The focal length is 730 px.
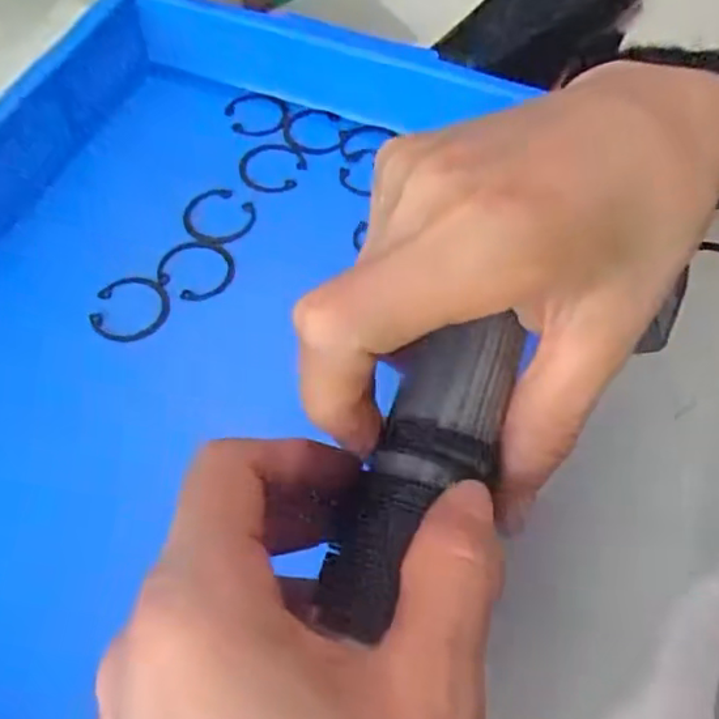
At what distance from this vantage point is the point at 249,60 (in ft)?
1.356

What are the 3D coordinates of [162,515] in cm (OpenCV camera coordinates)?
(-10.3, 8.2, 38.2)

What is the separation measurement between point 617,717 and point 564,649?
0.092ft

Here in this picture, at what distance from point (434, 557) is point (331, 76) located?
1.056 ft

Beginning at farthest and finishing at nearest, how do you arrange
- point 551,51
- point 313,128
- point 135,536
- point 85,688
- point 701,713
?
1. point 551,51
2. point 313,128
3. point 135,536
4. point 85,688
5. point 701,713

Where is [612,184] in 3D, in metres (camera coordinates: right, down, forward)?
(0.060, -0.041, 0.173)

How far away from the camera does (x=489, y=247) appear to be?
0.516ft

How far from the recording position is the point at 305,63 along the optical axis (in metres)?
0.404

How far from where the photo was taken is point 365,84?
40.0 cm

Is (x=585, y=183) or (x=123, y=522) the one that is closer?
(x=585, y=183)

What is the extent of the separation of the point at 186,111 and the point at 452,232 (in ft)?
1.040

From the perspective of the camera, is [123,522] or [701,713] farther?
[123,522]

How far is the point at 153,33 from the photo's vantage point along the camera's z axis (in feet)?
1.377

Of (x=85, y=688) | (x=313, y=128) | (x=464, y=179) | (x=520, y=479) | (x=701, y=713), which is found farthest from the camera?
(x=313, y=128)

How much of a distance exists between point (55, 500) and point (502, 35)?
394 mm

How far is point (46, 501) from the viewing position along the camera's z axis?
0.367m

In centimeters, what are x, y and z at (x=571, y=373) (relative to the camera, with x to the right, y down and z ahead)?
(5.4, 0.3, 18.5)

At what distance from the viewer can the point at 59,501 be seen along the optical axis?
0.370 metres

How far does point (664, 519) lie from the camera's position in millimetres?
298

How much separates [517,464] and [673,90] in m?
0.114

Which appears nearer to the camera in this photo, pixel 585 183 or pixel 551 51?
pixel 585 183

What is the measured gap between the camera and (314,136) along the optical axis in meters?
0.411
